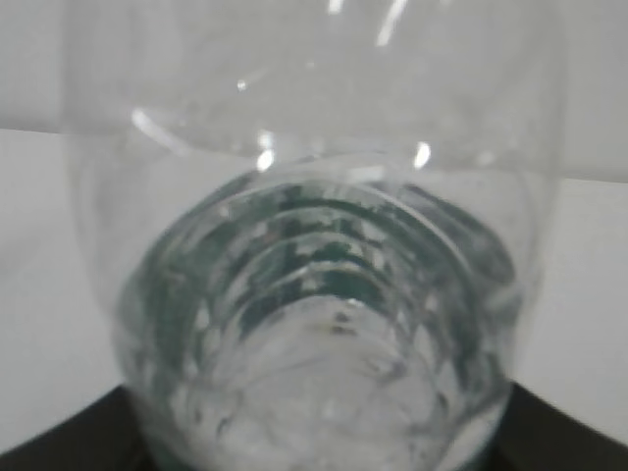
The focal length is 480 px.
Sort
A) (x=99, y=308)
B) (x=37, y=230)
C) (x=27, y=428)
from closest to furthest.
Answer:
(x=27, y=428), (x=99, y=308), (x=37, y=230)

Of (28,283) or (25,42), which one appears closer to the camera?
(28,283)

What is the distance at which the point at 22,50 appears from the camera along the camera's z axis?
0.532 metres

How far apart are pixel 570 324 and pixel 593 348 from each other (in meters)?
0.020

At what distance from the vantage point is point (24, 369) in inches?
11.15

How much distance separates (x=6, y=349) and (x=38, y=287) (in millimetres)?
59

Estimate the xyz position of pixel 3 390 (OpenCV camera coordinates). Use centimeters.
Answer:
(-17.5, 9.6, 27.1)

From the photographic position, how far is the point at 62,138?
1.827ft

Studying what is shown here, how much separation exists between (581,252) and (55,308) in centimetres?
37.0

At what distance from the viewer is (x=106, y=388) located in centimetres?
27.0

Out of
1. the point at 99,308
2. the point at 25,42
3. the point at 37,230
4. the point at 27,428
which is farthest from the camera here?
the point at 25,42

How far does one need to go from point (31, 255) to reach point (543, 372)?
367 millimetres

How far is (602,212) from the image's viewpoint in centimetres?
39.4

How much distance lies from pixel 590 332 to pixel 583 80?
0.751ft

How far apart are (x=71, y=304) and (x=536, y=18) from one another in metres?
0.412

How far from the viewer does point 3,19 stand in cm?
51.5

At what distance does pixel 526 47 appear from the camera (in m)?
0.404

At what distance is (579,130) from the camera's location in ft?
1.427

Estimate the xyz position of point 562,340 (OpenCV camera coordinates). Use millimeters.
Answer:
(144, 72, 285)

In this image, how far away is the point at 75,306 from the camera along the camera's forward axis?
327 mm

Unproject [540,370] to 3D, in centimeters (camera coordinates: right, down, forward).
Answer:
(12.3, 8.4, 26.7)

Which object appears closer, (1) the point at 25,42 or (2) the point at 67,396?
(2) the point at 67,396

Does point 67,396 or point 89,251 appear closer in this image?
point 67,396
